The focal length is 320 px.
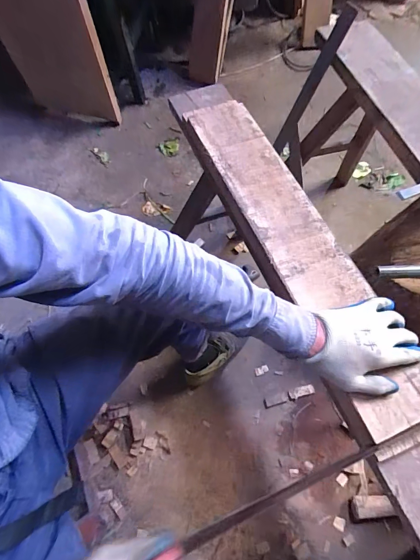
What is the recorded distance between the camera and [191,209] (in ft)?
2.373

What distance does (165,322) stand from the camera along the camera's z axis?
51.5 centimetres

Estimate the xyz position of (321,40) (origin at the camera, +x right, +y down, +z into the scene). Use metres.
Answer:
(0.278, -0.601, 0.815)

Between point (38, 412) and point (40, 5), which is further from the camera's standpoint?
point (40, 5)

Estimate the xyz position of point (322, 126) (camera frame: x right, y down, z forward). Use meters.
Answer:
(0.301, -0.411, 0.870)

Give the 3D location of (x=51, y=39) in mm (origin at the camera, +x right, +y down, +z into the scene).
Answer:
(-524, -795, 1052)

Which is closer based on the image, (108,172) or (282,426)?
(282,426)

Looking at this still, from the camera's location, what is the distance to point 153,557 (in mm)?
330

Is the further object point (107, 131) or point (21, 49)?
point (107, 131)

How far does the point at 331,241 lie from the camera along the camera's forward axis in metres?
0.530

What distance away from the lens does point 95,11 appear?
3.811 feet

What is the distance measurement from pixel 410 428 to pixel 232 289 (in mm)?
294

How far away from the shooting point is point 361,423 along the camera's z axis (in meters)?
0.419

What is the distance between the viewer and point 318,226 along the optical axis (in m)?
0.541

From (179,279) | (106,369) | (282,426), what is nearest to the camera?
(179,279)

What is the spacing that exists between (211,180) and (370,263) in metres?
0.464

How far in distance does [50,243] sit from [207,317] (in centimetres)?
19.4

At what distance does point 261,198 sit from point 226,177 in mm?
74

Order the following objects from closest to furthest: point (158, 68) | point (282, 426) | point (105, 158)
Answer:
point (282, 426)
point (105, 158)
point (158, 68)

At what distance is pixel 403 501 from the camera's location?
414 mm

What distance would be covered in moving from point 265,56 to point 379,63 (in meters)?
0.888

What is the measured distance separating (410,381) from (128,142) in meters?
1.256

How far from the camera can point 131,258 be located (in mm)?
329
